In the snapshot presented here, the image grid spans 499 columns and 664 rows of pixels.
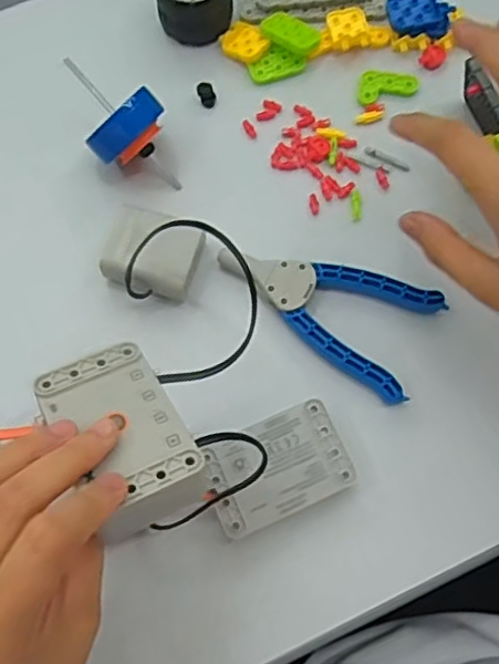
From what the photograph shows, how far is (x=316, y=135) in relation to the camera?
43.4 centimetres

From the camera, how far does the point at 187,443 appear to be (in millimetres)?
278

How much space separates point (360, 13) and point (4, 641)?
1.367 feet

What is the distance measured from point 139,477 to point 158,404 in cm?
3.6

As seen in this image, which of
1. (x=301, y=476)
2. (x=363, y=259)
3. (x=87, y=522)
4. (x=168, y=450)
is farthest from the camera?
(x=363, y=259)

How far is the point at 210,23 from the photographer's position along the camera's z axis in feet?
1.47

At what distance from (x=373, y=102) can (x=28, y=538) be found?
1.138 feet

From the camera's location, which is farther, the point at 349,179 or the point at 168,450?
the point at 349,179

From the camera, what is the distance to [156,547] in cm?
36.3

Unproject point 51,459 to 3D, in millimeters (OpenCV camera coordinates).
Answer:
(-72, 47, 246)

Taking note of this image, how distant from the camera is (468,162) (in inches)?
12.04

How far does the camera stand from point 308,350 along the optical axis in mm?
393

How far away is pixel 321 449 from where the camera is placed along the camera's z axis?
0.36 m

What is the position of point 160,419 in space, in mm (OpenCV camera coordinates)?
(-37, 37, 284)

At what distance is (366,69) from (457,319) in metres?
0.18

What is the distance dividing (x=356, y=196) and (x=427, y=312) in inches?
3.40

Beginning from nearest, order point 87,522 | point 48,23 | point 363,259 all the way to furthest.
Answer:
point 87,522
point 363,259
point 48,23

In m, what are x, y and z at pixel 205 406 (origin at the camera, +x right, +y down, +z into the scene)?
(-0.025, 0.042, 0.382)

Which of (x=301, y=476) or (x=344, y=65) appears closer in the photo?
(x=301, y=476)

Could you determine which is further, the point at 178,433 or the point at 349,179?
the point at 349,179

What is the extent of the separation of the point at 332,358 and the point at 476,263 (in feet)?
0.33

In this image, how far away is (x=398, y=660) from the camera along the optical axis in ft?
1.43

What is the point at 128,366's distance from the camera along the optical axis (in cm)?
30.2
